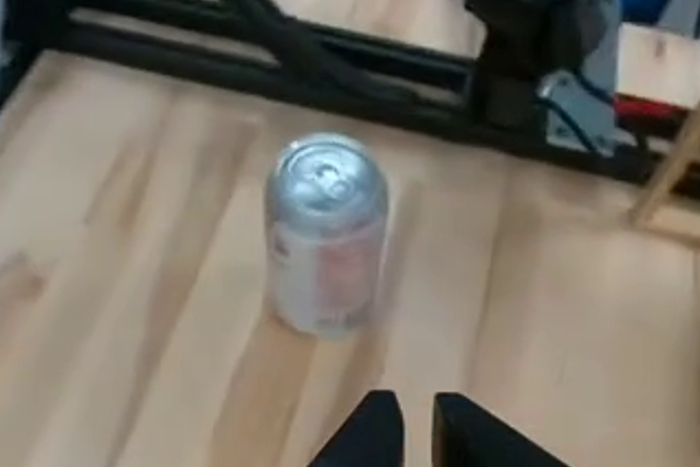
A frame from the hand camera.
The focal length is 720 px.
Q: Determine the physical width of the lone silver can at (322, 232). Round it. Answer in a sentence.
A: It measures about 6 centimetres.
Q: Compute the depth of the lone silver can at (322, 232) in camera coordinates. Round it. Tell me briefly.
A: Looks like 35 centimetres.
